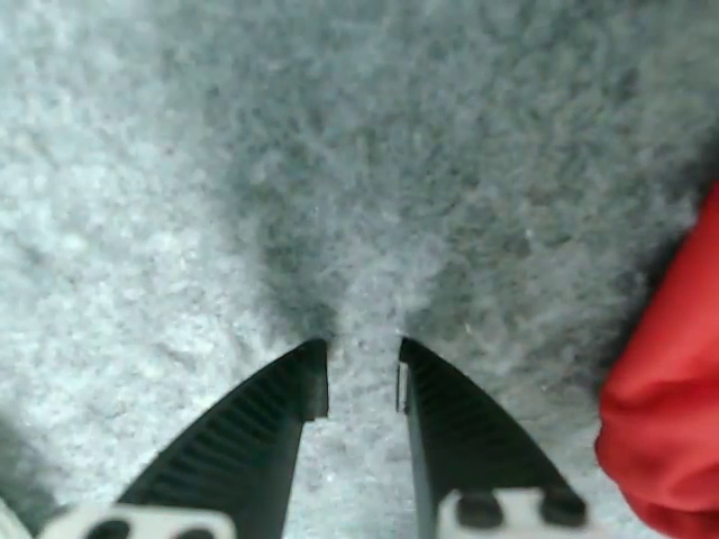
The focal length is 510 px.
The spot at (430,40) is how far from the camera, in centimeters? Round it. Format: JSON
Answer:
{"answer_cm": 7}
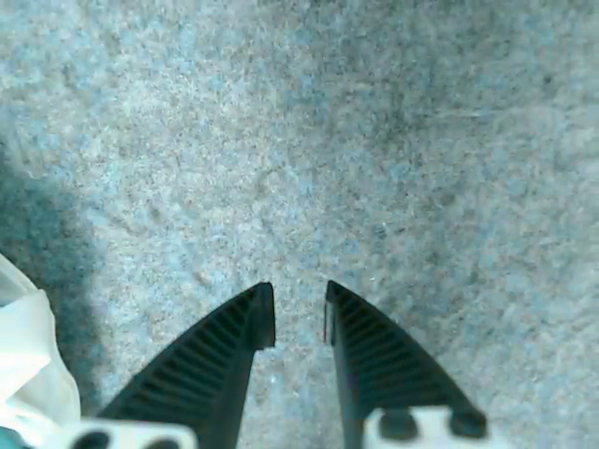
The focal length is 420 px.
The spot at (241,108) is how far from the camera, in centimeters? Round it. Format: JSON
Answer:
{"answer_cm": 16}
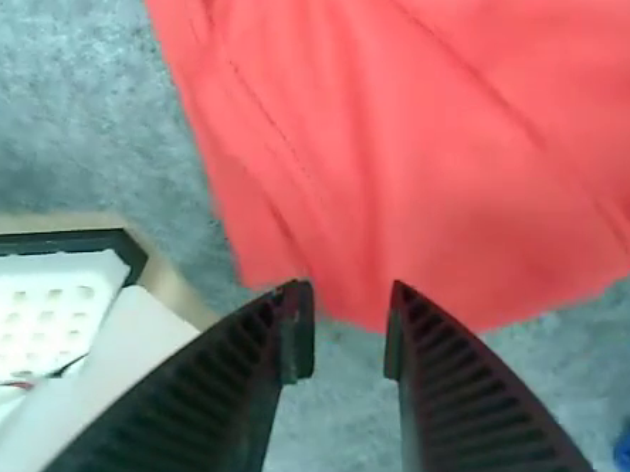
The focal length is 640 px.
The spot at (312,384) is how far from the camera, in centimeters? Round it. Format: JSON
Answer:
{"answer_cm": 24}
